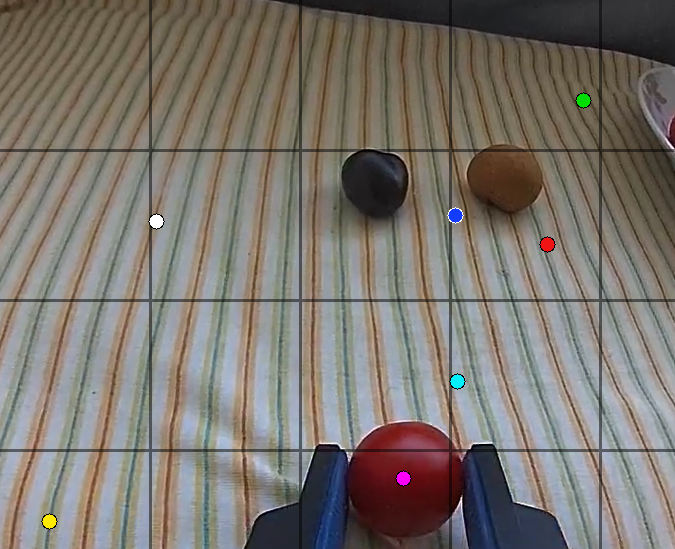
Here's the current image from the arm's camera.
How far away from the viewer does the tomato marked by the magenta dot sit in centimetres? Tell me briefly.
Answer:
Looks like 11.0 cm.
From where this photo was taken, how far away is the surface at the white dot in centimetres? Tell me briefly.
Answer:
Its depth is about 18.4 cm.
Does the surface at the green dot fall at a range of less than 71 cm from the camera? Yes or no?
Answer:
Yes
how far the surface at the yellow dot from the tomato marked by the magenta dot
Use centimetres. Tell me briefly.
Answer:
Around 8.1 cm.
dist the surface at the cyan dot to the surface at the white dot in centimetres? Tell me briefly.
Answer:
I'd say 10.8 cm.
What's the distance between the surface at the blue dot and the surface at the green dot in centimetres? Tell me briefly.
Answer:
That's roughly 14.0 cm.
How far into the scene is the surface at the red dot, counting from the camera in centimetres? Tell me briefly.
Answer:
Somewhere near 20.1 cm.
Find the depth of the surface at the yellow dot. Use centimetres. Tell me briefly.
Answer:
Its depth is about 11.2 cm.
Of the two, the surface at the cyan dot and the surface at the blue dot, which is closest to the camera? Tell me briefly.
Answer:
That's the surface at the cyan dot.
